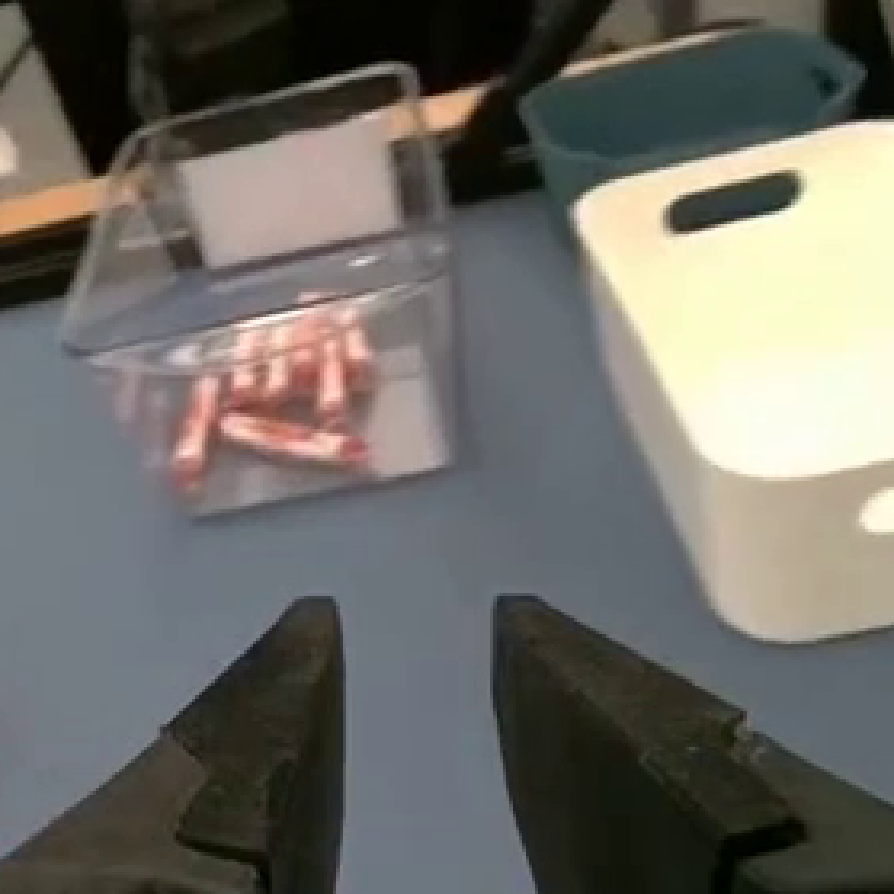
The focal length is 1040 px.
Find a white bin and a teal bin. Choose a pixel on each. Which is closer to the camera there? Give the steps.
White bin: pixel (850, 376), depth ≈ 41.9 cm
Teal bin: pixel (748, 88), depth ≈ 56.3 cm
Comparison: 41.9 < 56.3
Closer: white bin
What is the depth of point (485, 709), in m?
0.35
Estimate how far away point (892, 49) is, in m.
0.54
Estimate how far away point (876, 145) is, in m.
0.41
